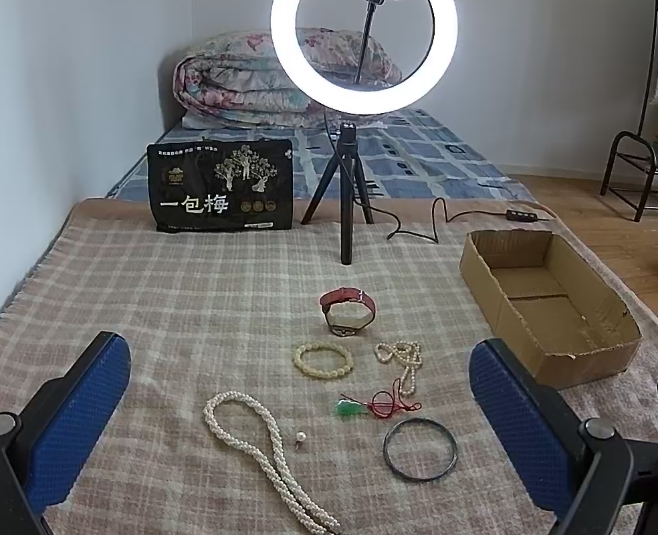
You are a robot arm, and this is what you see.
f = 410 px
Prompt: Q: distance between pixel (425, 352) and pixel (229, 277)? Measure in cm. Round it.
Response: Roughly 27 centimeters

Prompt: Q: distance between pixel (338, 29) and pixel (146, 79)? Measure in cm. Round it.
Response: Roughly 91 centimeters

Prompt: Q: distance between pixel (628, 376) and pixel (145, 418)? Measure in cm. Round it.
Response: Roughly 54 centimeters

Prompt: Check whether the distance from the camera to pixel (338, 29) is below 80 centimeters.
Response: No

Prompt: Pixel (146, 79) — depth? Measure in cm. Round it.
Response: Roughly 97 centimeters

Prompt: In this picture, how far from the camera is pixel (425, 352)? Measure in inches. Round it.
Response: Roughly 18 inches

